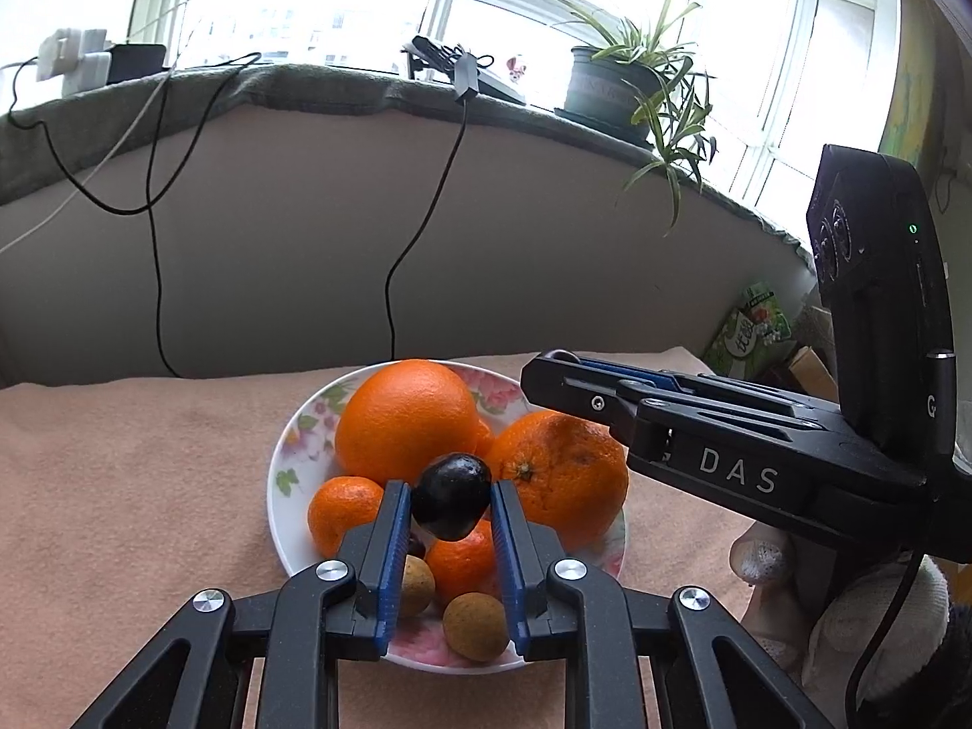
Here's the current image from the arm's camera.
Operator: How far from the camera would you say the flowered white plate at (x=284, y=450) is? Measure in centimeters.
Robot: 18.1 centimeters
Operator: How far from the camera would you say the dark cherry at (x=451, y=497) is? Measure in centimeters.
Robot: 11.4 centimeters
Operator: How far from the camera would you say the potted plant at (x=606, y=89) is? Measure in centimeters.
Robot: 38.6 centimeters
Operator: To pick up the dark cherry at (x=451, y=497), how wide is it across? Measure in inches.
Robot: 0.9 inches
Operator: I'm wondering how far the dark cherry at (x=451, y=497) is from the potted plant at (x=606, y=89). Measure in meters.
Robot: 0.521 meters
